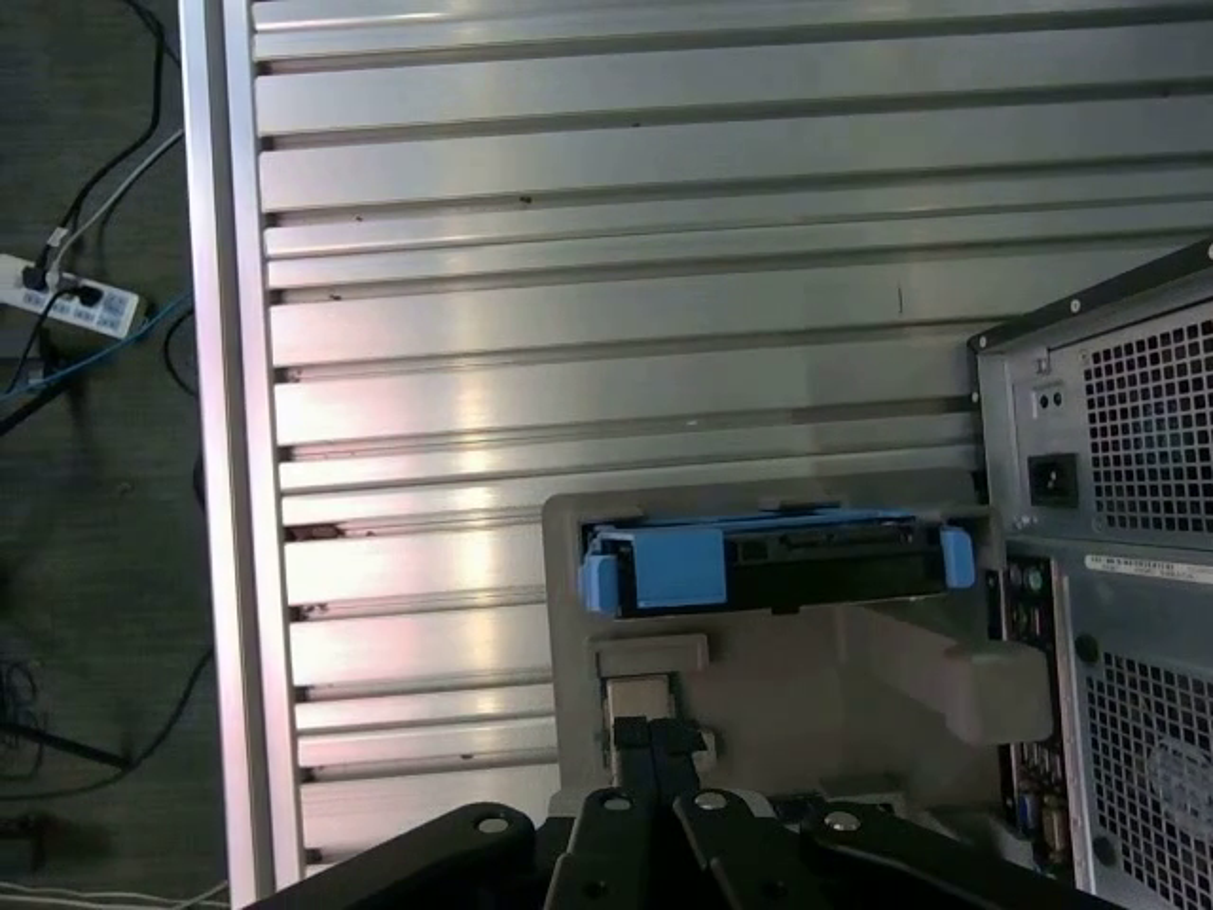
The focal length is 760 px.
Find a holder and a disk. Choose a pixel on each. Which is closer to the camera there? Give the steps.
Holder: pixel (796, 655), depth ≈ 37.0 cm
Disk: pixel (778, 567), depth ≈ 22.4 cm
Compare the depths: 22.4 < 37.0
Closer: disk
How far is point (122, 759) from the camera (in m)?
1.176
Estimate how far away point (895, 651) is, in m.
0.300
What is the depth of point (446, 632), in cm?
37.6
